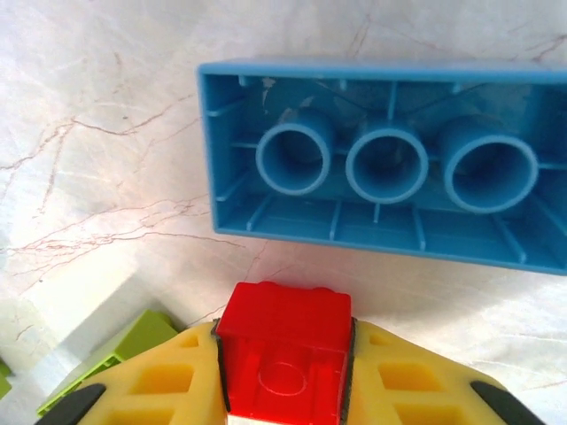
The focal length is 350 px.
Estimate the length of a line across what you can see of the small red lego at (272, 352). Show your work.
Actual span ≈ 2.7 cm
Edge pixels: (221, 346), (348, 361)
Span in pixels = √((348 - 221)² + (361 - 346)²) = 128 px
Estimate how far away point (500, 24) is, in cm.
6.3
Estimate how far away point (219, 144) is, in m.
0.065
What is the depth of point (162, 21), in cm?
7.7
